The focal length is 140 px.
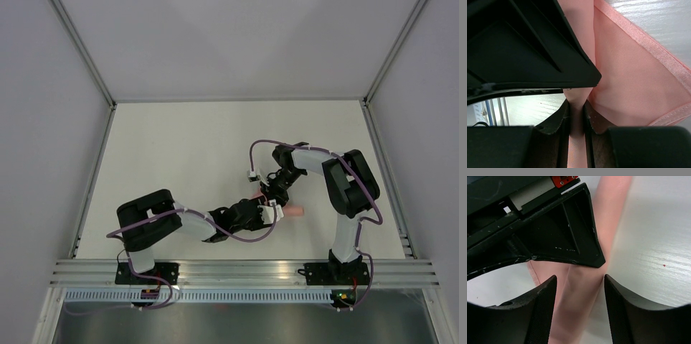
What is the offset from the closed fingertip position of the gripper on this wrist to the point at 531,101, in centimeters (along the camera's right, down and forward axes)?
(-6.8, 0.4, 5.5)

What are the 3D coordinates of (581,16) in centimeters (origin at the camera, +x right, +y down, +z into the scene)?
(0.3, -5.8, 11.8)

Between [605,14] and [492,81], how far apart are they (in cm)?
10.7

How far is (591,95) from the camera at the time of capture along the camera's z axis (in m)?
0.147

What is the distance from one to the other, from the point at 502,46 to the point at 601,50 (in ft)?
0.288

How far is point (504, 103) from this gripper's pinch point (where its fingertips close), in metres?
0.163

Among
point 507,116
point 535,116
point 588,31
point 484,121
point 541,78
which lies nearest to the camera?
point 541,78

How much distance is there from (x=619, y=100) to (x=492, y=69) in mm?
108

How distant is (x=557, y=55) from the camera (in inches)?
3.31

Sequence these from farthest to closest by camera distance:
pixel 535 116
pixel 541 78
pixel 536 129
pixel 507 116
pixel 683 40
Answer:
pixel 507 116
pixel 535 116
pixel 683 40
pixel 541 78
pixel 536 129

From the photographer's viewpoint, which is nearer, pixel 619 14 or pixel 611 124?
pixel 611 124

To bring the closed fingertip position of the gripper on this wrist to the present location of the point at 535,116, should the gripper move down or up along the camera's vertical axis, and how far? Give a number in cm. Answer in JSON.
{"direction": "down", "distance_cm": 2.8}

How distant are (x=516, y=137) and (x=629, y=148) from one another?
0.089 feet

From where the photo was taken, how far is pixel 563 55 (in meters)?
0.087

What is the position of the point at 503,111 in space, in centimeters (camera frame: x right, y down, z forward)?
(-14.0, 5.1, 25.4)

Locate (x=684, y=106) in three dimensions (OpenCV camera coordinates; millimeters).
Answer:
(83, 17, 105)

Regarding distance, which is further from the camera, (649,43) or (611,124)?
(649,43)

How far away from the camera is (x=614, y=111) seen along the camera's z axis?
0.136 m

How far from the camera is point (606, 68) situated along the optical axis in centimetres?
13.2

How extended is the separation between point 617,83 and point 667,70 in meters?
0.042

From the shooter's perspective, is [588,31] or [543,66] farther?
[588,31]

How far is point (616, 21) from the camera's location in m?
0.118

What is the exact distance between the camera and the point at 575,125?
135 millimetres

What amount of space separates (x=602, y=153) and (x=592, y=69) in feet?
0.205

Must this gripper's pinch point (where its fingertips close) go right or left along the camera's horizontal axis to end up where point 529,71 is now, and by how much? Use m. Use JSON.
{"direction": "left", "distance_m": 0.024}

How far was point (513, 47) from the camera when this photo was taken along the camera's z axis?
0.070 m

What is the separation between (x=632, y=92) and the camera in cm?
12.4
